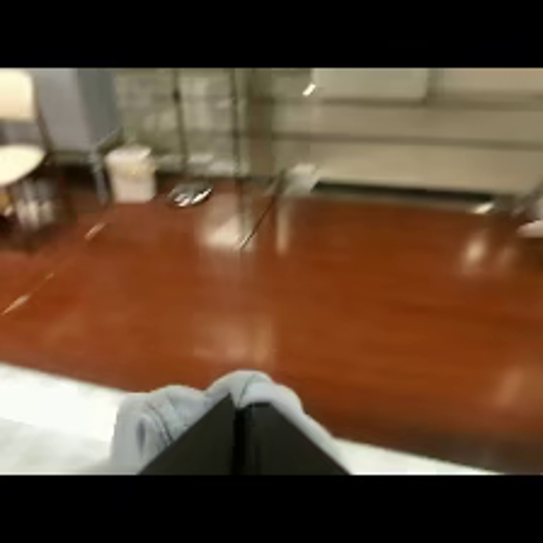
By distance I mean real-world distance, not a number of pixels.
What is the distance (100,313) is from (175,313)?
0.32 metres

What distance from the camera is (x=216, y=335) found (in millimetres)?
2158

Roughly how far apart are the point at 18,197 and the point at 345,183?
1724mm

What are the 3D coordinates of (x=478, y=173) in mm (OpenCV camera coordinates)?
(1257, -669, 2885)

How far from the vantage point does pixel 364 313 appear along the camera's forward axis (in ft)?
7.25

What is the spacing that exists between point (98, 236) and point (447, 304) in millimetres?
1688

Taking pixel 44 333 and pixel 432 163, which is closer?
pixel 44 333

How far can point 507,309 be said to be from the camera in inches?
86.30

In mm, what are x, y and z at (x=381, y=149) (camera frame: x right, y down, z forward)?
(765, -804, 2915)

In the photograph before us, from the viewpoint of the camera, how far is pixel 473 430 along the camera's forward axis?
171.3 cm

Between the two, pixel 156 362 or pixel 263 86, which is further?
pixel 263 86

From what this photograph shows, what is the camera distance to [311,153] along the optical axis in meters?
3.00

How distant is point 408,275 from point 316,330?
1.853 ft

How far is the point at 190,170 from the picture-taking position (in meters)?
3.16

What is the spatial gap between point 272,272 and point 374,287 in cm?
44.7

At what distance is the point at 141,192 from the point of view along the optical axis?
308.5cm

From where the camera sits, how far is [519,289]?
90.64 inches

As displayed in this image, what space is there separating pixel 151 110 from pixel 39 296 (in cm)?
120.3

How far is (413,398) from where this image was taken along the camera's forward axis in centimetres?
183.9

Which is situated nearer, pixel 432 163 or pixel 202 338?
pixel 202 338

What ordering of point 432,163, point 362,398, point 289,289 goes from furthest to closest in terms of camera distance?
point 432,163, point 289,289, point 362,398

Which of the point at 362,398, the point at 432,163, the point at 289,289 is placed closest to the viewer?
the point at 362,398

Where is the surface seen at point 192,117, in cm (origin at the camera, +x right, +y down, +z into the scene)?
(-22.9, -98.6, 296.2)
